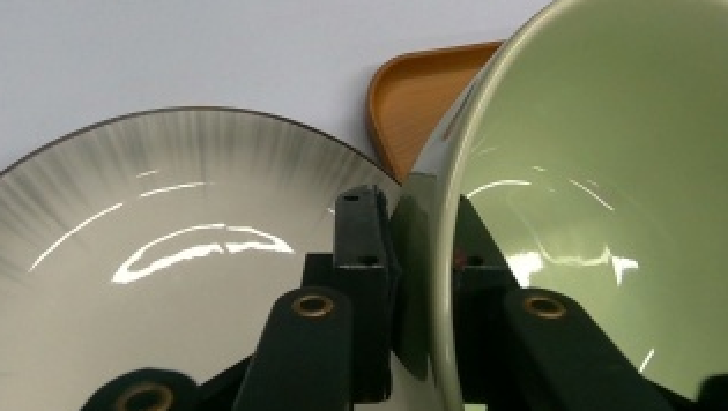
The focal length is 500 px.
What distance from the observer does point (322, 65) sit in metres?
0.235

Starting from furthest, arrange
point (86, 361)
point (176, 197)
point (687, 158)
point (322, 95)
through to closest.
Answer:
1. point (322, 95)
2. point (176, 197)
3. point (86, 361)
4. point (687, 158)

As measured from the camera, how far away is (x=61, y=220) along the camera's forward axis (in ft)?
0.539

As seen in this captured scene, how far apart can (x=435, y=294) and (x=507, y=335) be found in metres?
0.011

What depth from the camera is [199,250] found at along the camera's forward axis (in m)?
0.183

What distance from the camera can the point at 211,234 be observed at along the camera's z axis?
18.5cm

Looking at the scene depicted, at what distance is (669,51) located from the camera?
0.100m

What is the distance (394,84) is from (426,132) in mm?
28

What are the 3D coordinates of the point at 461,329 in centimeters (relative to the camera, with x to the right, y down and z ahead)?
(1.4, 1.8, 7.4)

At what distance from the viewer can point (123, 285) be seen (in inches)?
6.71

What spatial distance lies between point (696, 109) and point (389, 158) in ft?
0.414

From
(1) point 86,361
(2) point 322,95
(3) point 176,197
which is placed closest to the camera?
(1) point 86,361

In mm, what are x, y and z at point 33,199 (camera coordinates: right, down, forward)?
(-106, -2, 157)

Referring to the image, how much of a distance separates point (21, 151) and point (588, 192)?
0.192 metres

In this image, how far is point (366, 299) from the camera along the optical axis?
76 mm

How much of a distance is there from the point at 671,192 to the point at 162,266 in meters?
0.159

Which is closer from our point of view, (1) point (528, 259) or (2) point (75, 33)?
(1) point (528, 259)

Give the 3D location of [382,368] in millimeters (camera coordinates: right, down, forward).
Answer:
(3, 24, 75)

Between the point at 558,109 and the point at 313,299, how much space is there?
79mm

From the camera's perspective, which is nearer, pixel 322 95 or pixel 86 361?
pixel 86 361

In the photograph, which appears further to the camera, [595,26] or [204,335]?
[204,335]

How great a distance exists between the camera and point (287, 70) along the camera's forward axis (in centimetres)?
22.8

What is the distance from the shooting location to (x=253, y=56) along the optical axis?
225 millimetres
